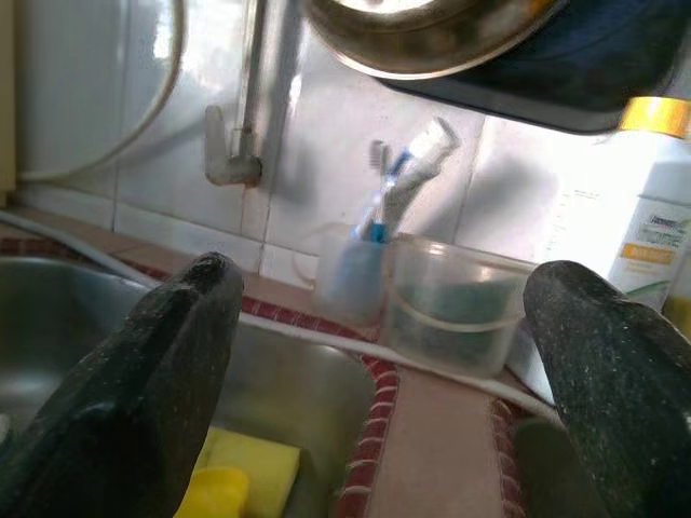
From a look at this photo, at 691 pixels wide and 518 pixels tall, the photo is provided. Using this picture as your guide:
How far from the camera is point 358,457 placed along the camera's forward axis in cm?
23.4

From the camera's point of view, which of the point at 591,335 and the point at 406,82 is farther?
the point at 406,82

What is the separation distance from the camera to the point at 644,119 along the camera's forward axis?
0.978ft

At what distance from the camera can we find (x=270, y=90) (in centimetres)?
42.7

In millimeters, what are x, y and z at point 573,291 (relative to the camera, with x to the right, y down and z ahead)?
(45, 8, 84)

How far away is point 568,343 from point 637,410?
2.1cm

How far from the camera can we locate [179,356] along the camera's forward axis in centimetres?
6.8

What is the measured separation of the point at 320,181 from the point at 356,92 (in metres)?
0.091

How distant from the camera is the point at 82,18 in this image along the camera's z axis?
1.521 ft

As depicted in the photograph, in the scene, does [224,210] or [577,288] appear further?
[224,210]

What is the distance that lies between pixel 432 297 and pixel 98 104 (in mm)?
420

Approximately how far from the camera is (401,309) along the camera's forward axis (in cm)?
32.4

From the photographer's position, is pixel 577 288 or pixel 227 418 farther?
pixel 227 418

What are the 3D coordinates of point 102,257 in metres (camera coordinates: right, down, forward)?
(-0.231, 0.004, 0.414)

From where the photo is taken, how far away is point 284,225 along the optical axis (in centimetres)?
45.2

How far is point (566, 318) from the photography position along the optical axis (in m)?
0.085

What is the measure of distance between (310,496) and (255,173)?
29.5 centimetres

